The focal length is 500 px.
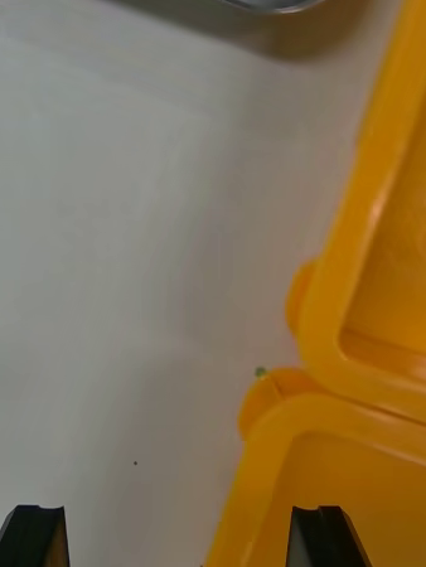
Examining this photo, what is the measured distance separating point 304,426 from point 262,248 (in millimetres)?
91

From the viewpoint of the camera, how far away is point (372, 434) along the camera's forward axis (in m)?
0.192

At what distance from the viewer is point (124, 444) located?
0.252m

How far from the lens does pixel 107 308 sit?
246 millimetres

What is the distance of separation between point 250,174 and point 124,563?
21.3cm

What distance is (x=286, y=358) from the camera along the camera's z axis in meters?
0.255

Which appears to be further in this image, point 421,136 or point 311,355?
point 421,136

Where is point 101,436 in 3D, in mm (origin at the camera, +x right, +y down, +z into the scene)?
(-57, 78, 252)

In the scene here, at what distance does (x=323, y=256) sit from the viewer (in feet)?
0.606

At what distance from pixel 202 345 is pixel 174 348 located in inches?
0.55

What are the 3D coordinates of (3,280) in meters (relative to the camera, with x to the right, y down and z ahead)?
(-0.105, -0.002, 0.244)

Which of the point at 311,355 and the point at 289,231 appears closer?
the point at 311,355

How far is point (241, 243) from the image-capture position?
0.807 ft

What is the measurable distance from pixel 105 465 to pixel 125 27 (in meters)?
0.220

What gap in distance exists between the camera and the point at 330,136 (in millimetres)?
247

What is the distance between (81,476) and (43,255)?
116mm

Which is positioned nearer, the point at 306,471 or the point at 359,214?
the point at 359,214

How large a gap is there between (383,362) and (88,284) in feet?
0.458

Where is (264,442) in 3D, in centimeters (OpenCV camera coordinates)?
(1.9, 6.0, 19.1)

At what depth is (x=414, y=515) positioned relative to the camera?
263mm

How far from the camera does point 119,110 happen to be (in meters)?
0.237
